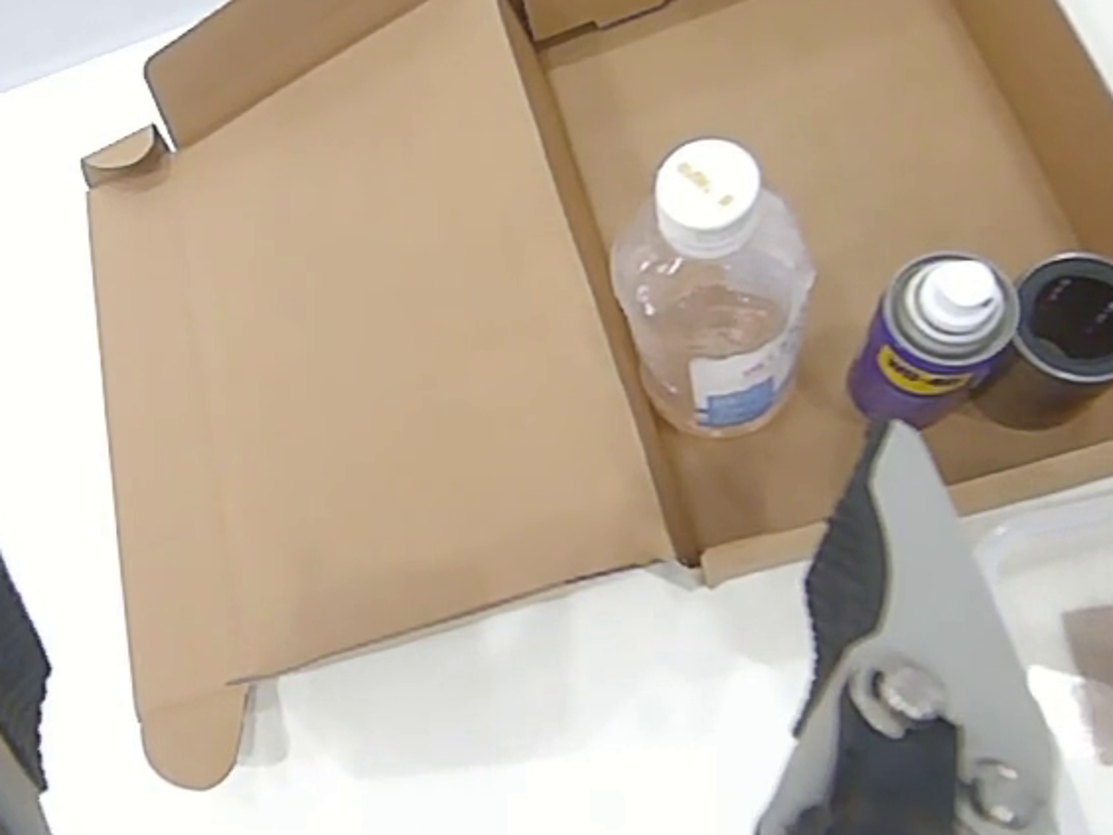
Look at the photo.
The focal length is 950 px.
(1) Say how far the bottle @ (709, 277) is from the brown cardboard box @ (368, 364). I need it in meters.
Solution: Approx. 0.193 metres
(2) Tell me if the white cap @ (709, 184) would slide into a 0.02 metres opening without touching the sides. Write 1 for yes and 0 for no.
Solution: 0
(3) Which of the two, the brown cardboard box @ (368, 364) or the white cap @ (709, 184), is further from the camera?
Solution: The brown cardboard box
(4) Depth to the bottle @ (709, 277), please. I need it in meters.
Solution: Approx. 0.297 metres
